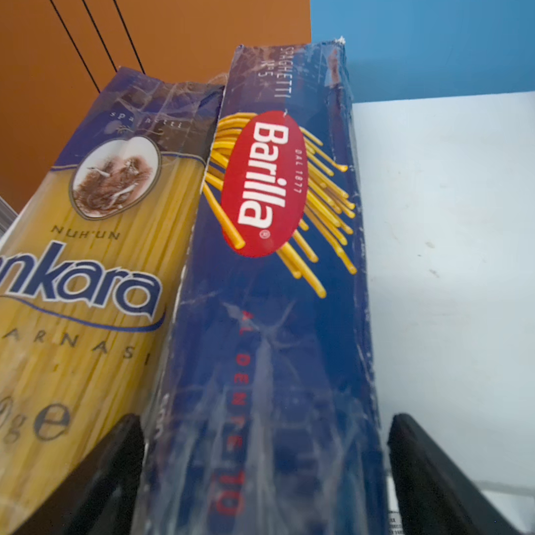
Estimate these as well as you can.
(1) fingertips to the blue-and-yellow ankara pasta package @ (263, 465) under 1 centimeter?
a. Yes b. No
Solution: b
